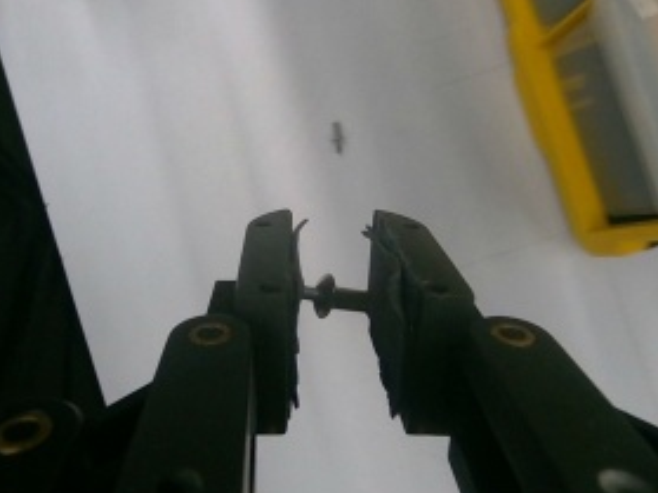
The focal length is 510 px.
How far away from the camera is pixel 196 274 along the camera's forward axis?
334mm

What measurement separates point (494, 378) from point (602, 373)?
33.7cm

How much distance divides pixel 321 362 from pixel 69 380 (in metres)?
0.197

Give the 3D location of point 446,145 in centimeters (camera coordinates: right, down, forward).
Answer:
(7.9, -6.8, 35.1)

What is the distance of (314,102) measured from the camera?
34.4 cm

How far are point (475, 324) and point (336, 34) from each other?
1.016 ft

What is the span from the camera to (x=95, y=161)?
330 millimetres

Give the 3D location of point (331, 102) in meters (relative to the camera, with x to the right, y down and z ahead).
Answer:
(0.001, -0.097, 0.345)

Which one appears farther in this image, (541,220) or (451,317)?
(541,220)

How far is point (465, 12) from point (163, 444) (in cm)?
36.7

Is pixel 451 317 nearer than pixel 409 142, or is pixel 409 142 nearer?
pixel 451 317

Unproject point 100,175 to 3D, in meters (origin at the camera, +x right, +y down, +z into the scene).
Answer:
(-0.152, -0.047, 0.330)

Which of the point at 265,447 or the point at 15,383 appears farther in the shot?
the point at 15,383

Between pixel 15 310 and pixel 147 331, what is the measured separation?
129mm

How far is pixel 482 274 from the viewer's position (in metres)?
0.351

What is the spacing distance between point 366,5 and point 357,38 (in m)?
0.024

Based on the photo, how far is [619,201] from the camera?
1.017 ft

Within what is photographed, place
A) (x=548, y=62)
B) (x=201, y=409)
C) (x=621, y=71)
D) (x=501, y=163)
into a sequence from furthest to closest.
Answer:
(x=501, y=163), (x=548, y=62), (x=621, y=71), (x=201, y=409)

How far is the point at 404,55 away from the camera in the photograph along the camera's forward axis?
350 mm

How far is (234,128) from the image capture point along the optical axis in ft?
1.111

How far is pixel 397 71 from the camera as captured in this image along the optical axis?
349mm

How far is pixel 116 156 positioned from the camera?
1.086ft

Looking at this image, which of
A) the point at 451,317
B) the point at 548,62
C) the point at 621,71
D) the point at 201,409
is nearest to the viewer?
the point at 201,409
